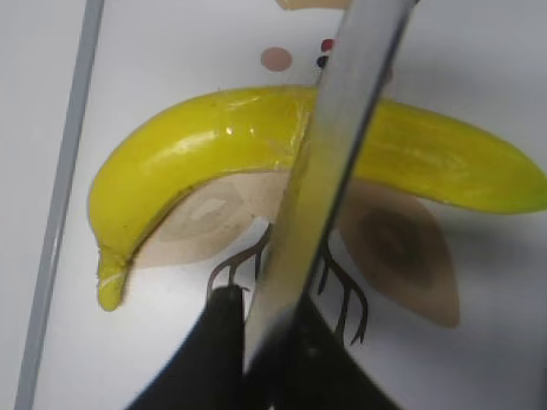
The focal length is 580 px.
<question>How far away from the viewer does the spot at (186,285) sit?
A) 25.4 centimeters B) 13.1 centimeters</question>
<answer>A) 25.4 centimeters</answer>
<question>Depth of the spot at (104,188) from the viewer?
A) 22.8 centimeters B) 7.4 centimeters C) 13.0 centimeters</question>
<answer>A) 22.8 centimeters</answer>
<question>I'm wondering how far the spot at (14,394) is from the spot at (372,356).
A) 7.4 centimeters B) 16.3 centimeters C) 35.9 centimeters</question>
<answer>B) 16.3 centimeters</answer>
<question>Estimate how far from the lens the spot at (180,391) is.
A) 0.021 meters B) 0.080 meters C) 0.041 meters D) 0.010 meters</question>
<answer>B) 0.080 meters</answer>
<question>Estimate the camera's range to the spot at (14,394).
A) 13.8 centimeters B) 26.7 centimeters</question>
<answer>B) 26.7 centimeters</answer>
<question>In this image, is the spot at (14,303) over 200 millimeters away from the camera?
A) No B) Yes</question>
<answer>B) Yes</answer>
